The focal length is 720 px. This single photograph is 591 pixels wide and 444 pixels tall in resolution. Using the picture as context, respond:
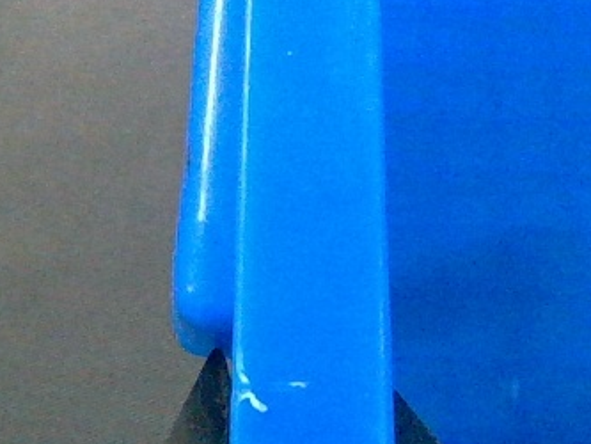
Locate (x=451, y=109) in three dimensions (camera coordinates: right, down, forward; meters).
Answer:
(0.053, -0.039, 0.253)

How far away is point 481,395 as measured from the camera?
22.7 centimetres

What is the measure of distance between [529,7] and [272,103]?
0.22 meters

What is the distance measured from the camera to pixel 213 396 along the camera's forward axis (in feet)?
0.24

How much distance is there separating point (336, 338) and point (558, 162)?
0.674 feet

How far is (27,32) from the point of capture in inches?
23.64

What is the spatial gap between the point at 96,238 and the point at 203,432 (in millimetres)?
400

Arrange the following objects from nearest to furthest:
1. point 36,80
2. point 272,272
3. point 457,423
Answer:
point 272,272 < point 457,423 < point 36,80

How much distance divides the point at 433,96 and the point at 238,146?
19.1 centimetres

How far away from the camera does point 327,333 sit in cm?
6.9

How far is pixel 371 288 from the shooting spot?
0.07 metres

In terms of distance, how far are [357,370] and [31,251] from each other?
0.41 metres

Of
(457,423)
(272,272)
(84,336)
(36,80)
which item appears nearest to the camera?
(272,272)

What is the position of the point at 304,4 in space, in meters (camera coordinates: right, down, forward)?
(0.001, -0.023, 0.077)

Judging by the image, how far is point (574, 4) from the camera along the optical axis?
269 millimetres

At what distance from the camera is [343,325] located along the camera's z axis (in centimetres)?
6.9

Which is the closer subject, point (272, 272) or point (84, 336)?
point (272, 272)

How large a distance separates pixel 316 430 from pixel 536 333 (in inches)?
7.17

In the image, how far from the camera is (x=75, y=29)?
607 mm

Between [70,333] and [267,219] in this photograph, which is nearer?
[267,219]

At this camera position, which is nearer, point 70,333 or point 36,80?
point 70,333

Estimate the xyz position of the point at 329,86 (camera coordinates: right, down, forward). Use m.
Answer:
(0.003, -0.014, 0.075)

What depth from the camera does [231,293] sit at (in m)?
0.07
